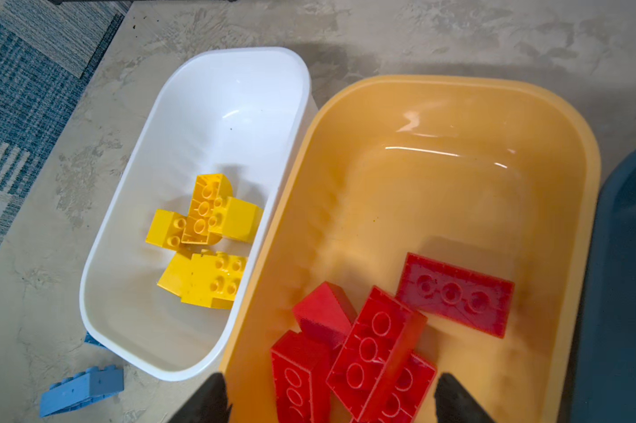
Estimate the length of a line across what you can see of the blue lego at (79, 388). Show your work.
Actual size ≈ 2.7 cm
Endpoints: (74, 375), (86, 405)
Apparent size = √((86 − 74)² + (405 − 375)²) = 32 px
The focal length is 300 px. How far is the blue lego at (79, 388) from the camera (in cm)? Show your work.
Distance from the camera = focal length × actual size / apparent size = 300 × 2.7 / 32 = 25.3 cm
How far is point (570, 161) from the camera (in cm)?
15.7
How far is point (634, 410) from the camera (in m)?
0.160
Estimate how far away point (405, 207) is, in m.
0.235
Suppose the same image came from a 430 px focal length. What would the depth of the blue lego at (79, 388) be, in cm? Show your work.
Distance from the camera = focal length × actual size / apparent size = 430 × 2.7 / 32 = 36.3 cm
